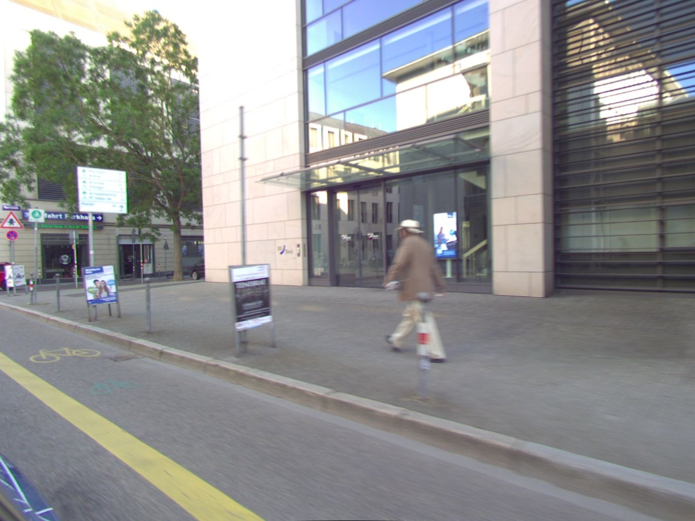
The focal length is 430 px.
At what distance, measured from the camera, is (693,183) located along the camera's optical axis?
887cm

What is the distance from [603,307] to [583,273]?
2055mm

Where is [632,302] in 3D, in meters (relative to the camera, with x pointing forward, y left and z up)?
(9.03, -5.98, -0.85)

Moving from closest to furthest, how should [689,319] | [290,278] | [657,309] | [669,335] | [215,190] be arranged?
[669,335]
[689,319]
[657,309]
[290,278]
[215,190]

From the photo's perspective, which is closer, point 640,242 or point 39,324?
point 640,242

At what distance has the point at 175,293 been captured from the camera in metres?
16.3

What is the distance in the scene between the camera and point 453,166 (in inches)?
445

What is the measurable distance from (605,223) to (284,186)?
10.4 metres

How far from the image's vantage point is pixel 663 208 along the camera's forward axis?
919 centimetres

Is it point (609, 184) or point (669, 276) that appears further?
point (609, 184)

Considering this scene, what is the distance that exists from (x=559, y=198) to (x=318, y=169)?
21.0 feet

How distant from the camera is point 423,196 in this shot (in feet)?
109

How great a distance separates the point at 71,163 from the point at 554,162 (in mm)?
23058

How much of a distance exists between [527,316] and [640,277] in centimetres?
334

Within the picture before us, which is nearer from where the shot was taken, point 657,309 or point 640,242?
point 657,309

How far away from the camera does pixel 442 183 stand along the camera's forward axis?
31.6 metres

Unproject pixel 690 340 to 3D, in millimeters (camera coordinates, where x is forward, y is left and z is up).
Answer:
(5685, -4535, -1030)

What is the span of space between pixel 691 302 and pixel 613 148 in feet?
11.9

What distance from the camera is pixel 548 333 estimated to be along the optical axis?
258 inches

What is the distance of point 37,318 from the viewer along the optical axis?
473 inches

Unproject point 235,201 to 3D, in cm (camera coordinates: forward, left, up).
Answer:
(1819, 469, 241)

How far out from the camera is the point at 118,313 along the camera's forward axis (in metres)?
10.2

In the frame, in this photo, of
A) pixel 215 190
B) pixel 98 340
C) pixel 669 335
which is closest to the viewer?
pixel 669 335
